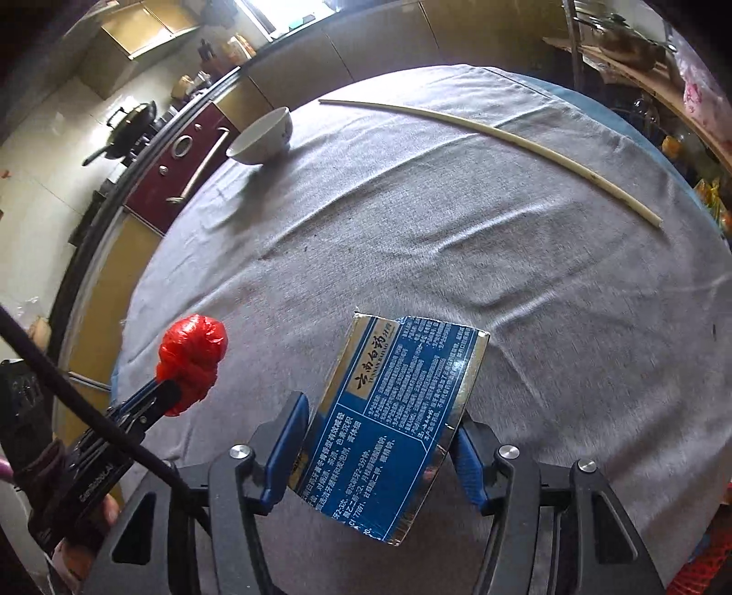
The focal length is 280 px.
Q1. Which is the more distant of the point at column 268, row 284 and the point at column 528, row 415?
(A) the point at column 268, row 284
(B) the point at column 528, row 415
A1. A

Q2. What's the distance to the point at column 292, row 148 from the camera position?
(A) 22.7 inches
(B) 14.0 inches
A2. B

Q3. How much distance separates the camera from the point at column 500, row 371?
(A) 17.4 inches
(B) 3.2 inches
(C) 5.6 inches
(D) 9.9 inches
A3. C

Q4. Depth of the point at column 361, row 147 from the viewer?
(A) 5.9 inches
(B) 11.0 inches
(C) 3.1 inches
A4. B

Q5. How far does the point at column 292, row 148 sit from the point at column 399, row 288?
(A) 5.8 inches
(B) 3.9 inches
(C) 8.6 inches
(D) 12.8 inches
A5. D

Q6. i need the depth for the point at column 340, row 475
(A) 7.4 inches
(B) 3.9 inches
A6. B

Q7. Say the depth of the point at column 399, row 288.
(A) 1.7 inches
(B) 15.6 inches
(C) 7.4 inches
(D) 3.5 inches
A7. C

Q8. Please give distance of the point at column 340, row 475 from the point at column 500, row 371.
(A) 4.0 inches
(B) 8.4 inches
A8. A

